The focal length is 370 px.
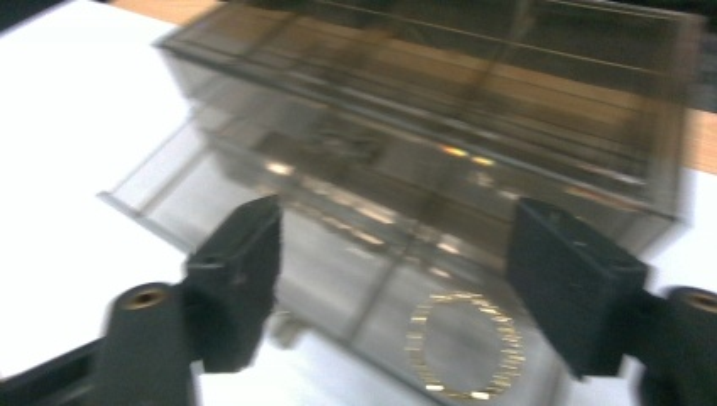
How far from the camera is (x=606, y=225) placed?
0.12 metres

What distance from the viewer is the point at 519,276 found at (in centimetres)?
9.2

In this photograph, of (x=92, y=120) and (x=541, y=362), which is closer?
(x=541, y=362)

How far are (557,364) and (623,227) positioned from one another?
0.09m

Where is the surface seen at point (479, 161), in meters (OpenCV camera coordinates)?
(0.046, -0.016, 0.138)

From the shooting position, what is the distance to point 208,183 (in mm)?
270

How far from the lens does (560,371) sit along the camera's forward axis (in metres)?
0.18

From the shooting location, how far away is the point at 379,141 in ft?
0.51

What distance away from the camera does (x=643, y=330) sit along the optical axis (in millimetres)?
67

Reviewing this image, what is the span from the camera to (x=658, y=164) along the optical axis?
0.404ft

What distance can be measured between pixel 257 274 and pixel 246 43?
18.4 cm

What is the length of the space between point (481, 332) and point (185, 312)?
16.4cm

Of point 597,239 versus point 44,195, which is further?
point 44,195

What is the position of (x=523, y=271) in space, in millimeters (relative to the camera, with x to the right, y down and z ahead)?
(41, 17, 91)

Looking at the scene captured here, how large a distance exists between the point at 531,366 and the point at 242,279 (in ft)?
0.54

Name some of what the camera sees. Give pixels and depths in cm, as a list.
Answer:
- pulled-out drawer (339,254): 22.6 cm

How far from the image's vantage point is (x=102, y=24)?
1.454ft

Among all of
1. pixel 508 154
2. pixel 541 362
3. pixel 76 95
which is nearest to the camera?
pixel 508 154
